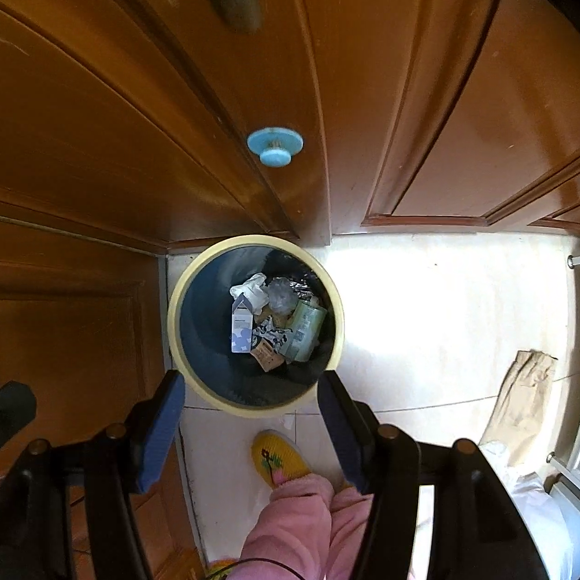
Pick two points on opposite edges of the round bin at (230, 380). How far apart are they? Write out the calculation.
True span ≈ 24.0 cm
Opposite edges: (204, 398), (307, 252)
Apparent span = √((307 - 204)² + (398 - 252)²) = 179 px
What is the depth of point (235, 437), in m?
0.617
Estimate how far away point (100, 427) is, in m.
0.393
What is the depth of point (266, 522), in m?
0.370
